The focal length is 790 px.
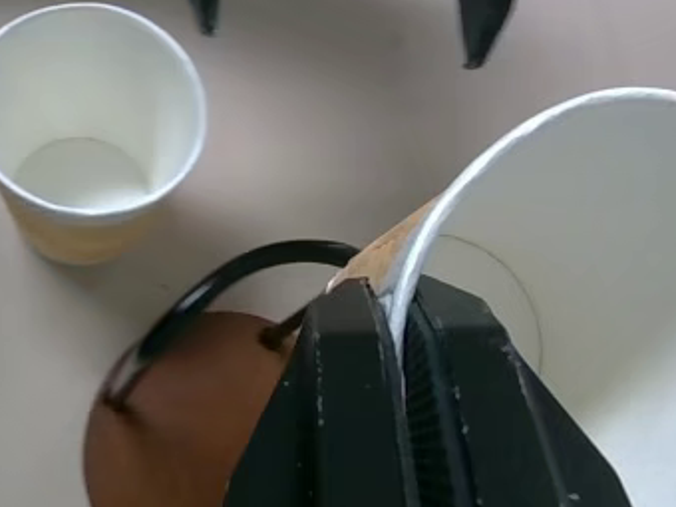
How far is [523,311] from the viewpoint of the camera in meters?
0.163

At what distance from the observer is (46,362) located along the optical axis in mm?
296

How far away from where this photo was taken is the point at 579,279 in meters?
0.144

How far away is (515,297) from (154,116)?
181 mm

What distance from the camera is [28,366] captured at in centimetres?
29.4

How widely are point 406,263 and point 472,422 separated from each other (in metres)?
0.023

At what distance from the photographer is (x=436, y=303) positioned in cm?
8.3

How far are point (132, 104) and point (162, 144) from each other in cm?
1.9

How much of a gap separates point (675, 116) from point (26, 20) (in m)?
0.215

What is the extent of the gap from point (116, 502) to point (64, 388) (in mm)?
46

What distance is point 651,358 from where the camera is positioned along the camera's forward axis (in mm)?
136

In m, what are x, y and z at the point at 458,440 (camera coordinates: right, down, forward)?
(0.010, 0.016, 0.067)

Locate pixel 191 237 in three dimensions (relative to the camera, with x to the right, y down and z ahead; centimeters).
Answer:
(-6.1, -0.7, 32.8)

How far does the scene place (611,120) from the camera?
9.5 cm

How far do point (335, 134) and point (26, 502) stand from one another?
0.199 meters

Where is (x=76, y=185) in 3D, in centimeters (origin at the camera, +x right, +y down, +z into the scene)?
(-10.8, -2.8, 32.1)

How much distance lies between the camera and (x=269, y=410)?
7.3cm

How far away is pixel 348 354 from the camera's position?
0.073m
